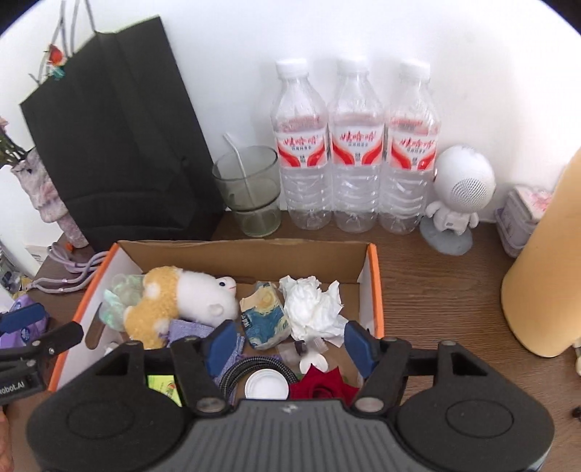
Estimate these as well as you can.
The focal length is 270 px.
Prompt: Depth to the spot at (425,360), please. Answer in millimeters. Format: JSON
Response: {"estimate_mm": 83}

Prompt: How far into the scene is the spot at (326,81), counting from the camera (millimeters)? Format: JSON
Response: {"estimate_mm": 255}

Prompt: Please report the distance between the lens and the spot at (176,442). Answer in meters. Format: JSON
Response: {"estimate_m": 0.041}

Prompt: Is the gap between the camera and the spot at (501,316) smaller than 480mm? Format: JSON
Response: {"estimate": true}

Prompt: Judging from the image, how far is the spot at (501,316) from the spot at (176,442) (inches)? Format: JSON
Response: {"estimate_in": 13.7}

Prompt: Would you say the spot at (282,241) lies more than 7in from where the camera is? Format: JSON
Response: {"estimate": true}

